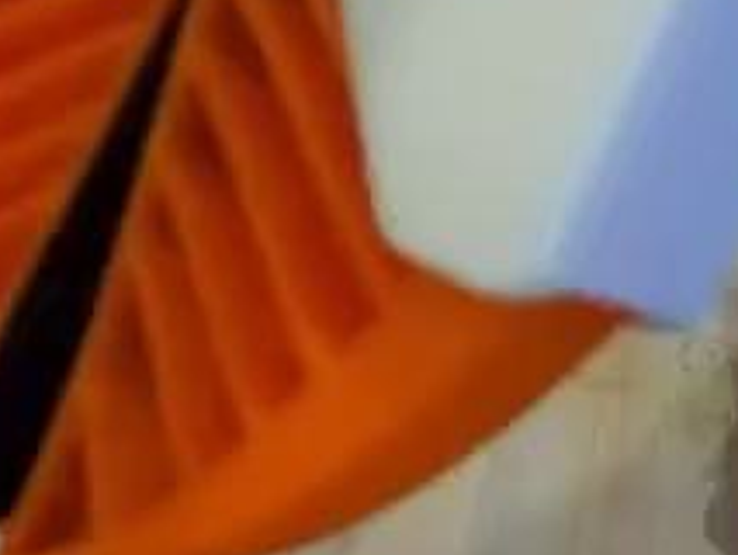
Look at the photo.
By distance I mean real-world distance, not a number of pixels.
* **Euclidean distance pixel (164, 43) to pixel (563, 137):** 50 mm
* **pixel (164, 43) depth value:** 129 mm
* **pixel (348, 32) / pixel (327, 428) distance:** 34 mm
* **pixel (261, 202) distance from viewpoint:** 118 mm
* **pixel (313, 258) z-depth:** 117 mm
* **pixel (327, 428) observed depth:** 113 mm
